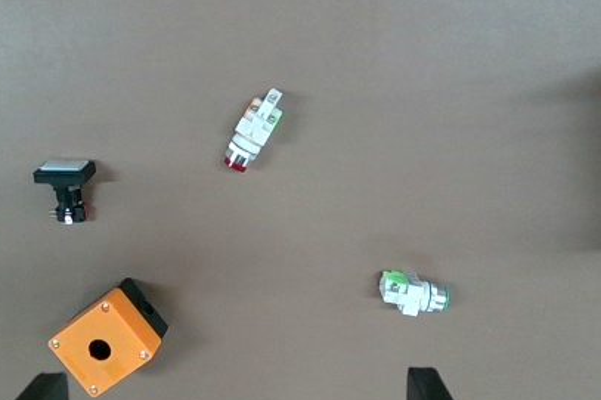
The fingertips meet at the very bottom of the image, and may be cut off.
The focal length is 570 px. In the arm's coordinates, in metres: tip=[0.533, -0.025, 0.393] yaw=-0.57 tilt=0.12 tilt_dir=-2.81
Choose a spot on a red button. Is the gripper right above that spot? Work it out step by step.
Red button: pixel (256, 129)
Spot straight below the gripper: (297, 157)
Offset right in the picture ≈ -0.035 m
Offset up in the picture ≈ 0.031 m
Picture right, in the arm's axes = (cos(yaw), sin(yaw)) = (cos(-0.57), sin(-0.57)) = (0.842, -0.540)
Picture up, in the arm's axes = (-sin(yaw), cos(yaw)) = (0.540, 0.842)
Move = offset right · picture right + offset up · picture up = -0.035 · (0.842, -0.540) + 0.031 · (0.540, 0.842) = (-0.013, 0.045) m
Target = tip + move = (0.533, -0.025) + (-0.013, 0.045) = (0.520, 0.020) m
Distance to move = √((-0.013)² + 0.045²) = 0.047 m
Lined up (within 0.02 m)? 0.047 ≥ 0.02, so no
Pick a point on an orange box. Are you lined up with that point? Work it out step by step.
Orange box: pixel (107, 335)
Spot straight below the gripper: (297, 157)
Offset right in the picture ≈ -0.178 m
Offset up in the picture ≈ -0.157 m
Picture right, in the arm's axes = (cos(yaw), sin(yaw)) = (cos(-0.57), sin(-0.57)) = (0.842, -0.540)
Picture up, in the arm's axes = (-sin(yaw), cos(yaw)) = (0.540, 0.842)
Move = offset right · picture right + offset up · picture up = -0.178 · (0.842, -0.540) + (-0.157) · (0.540, 0.842) = (-0.235, -0.036) m
Target = tip + move = (0.533, -0.025) + (-0.235, -0.036) = (0.298, -0.061) m
Distance to move = √((-0.235)² + (-0.036)²) = 0.238 m
Lined up (within 0.02 m)? 0.238 ≥ 0.02, so no
